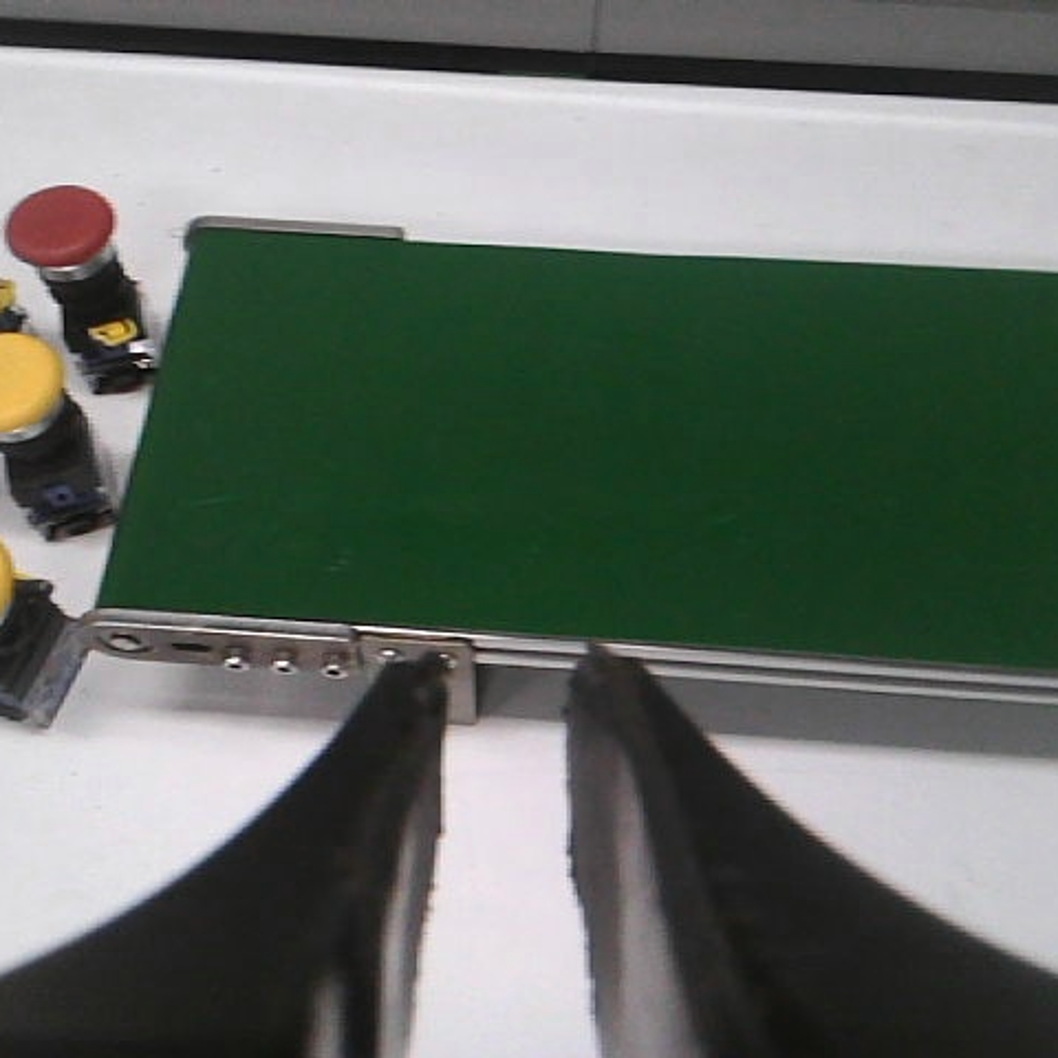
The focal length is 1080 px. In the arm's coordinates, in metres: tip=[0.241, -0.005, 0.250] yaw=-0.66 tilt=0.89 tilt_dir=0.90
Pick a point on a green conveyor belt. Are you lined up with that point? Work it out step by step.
Green conveyor belt: at (856, 461)
Going straight down, the gripper lands at: (467, 1012)
Offset right in the picture: about 0.117 m
Offset up in the picture: about 0.153 m
Picture right, in the arm's axes = (cos(yaw), sin(yaw)) = (cos(-0.66), sin(-0.66)) = (0.790, -0.613)
Picture up, in the arm's axes = (-sin(yaw), cos(yaw)) = (0.613, 0.790)
Move = offset right * picture right + offset up * picture up = 0.117 * (0.790, -0.613) + 0.153 * (0.613, 0.790) = (0.186, 0.049) m
Target = tip + move = (0.241, -0.005) + (0.186, 0.049) = (0.427, 0.044) m
Distance to move = sqrt(0.186^2 + 0.049^2) = 0.192 m
Lined up (within 0.02 m)? 0.192 >= 0.02, so no
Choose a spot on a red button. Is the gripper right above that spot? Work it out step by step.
Red button: at (58, 225)
Going straight down, the gripper lands at: (467, 1012)
Offset right in the picture: about -0.152 m
Offset up in the picture: about 0.239 m
Picture right, in the arm's axes = (cos(yaw), sin(yaw)) = (cos(-0.66), sin(-0.66)) = (0.790, -0.613)
Picture up, in the arm's axes = (-sin(yaw), cos(yaw)) = (0.613, 0.790)
Move = offset right * picture right + offset up * picture up = -0.152 * (0.790, -0.613) + 0.239 * (0.613, 0.790) = (0.026, 0.282) m
Target = tip + move = (0.241, -0.005) + (0.026, 0.282) = (0.267, 0.277) m
Distance to move = sqrt(0.026^2 + 0.282^2) = 0.283 m
Lined up (within 0.02 m)? 0.283 >= 0.02, so no
